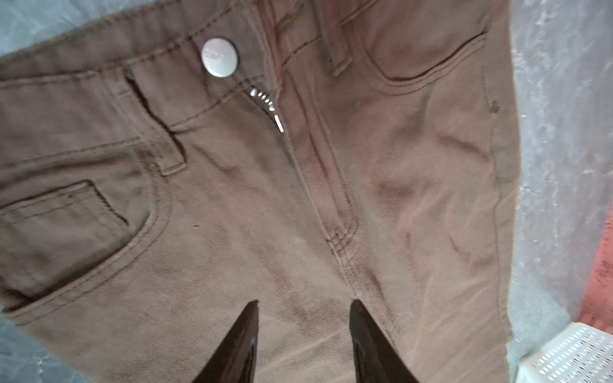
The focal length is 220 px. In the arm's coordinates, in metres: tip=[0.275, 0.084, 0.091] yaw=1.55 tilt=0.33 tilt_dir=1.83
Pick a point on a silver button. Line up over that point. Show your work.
Silver button: pixel (220, 57)
Going straight down, the gripper lands at: (269, 223)
Error right in the picture ~ -0.021 m
Error up in the picture ~ 0.101 m
Picture right, in the arm's axes = (cos(yaw), sin(yaw)) = (cos(1.55), sin(1.55)) = (0.021, 1.000)
Picture up, in the arm's axes = (-sin(yaw), cos(yaw)) = (-1.000, 0.021)
Move = error right * picture right + error up * picture up = -0.021 * (0.021, 1.000) + 0.101 * (-1.000, 0.021) = (-0.101, -0.019) m
Goal = tip + move = (0.275, 0.084) + (-0.101, -0.019) = (0.174, 0.065) m
Length of the move = sqrt((-0.101)**2 + (-0.019)**2) = 0.103 m
Lined up already (within 0.02 m)? 0.103 >= 0.02, so no
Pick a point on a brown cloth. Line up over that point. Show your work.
Brown cloth: pixel (175, 212)
Going straight down, the gripper lands at: (269, 223)
Error right in the picture ~ -0.058 m
Error up in the picture ~ 0.020 m
Picture right, in the arm's axes = (cos(yaw), sin(yaw)) = (cos(1.55), sin(1.55)) = (0.021, 1.000)
Picture up, in the arm's axes = (-sin(yaw), cos(yaw)) = (-1.000, 0.021)
Move = error right * picture right + error up * picture up = -0.058 * (0.021, 1.000) + 0.020 * (-1.000, 0.021) = (-0.021, -0.058) m
Goal = tip + move = (0.275, 0.084) + (-0.021, -0.058) = (0.254, 0.026) m
Length of the move = sqrt((-0.021)**2 + (-0.058)**2) = 0.062 m
Lined up already (within 0.02 m)? 0.062 >= 0.02, so no
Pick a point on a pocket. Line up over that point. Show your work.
Pocket: pixel (412, 40)
Going straight down, the gripper lands at: (269, 223)
Error right in the picture ~ 0.109 m
Error up in the picture ~ 0.118 m
Picture right, in the arm's axes = (cos(yaw), sin(yaw)) = (cos(1.55), sin(1.55)) = (0.021, 1.000)
Picture up, in the arm's axes = (-sin(yaw), cos(yaw)) = (-1.000, 0.021)
Move = error right * picture right + error up * picture up = 0.109 * (0.021, 1.000) + 0.118 * (-1.000, 0.021) = (-0.116, 0.111) m
Goal = tip + move = (0.275, 0.084) + (-0.116, 0.111) = (0.159, 0.195) m
Length of the move = sqrt((-0.116)**2 + 0.111**2) = 0.161 m
Lined up already (within 0.02 m)? 0.161 >= 0.02, so no
